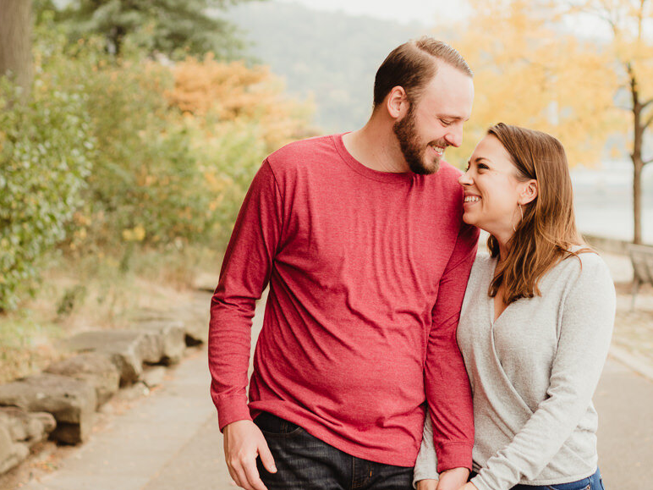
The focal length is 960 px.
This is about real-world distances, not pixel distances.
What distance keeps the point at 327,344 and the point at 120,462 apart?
4.50 metres

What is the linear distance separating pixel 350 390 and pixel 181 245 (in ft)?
44.1

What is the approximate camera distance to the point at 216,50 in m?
33.1

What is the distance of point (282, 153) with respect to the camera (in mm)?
2398

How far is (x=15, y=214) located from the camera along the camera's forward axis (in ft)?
25.6

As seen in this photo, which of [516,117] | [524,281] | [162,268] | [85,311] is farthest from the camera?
[516,117]

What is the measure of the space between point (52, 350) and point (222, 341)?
20.1 ft

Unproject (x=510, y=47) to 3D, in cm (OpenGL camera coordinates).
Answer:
(374, 400, -1936)

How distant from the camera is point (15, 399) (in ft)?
20.9

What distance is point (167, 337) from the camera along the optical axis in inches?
382

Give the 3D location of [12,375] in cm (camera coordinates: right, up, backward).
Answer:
(-232, -97, -736)

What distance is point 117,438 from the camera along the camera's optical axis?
701cm

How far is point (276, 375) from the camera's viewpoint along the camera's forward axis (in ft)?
7.64

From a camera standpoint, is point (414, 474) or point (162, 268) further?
point (162, 268)

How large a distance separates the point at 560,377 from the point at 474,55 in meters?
20.0

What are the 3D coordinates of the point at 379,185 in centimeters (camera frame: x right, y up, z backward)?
(13, 14, -235)

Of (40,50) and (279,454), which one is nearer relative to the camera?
(279,454)

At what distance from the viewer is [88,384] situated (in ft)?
22.9

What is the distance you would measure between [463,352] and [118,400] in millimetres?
6268

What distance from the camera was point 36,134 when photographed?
8823 mm

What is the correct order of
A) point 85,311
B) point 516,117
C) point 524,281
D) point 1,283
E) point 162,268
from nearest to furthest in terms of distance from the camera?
point 524,281 < point 1,283 < point 85,311 < point 162,268 < point 516,117

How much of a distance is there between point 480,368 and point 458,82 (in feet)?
2.23

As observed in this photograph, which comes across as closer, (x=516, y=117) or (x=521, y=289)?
(x=521, y=289)
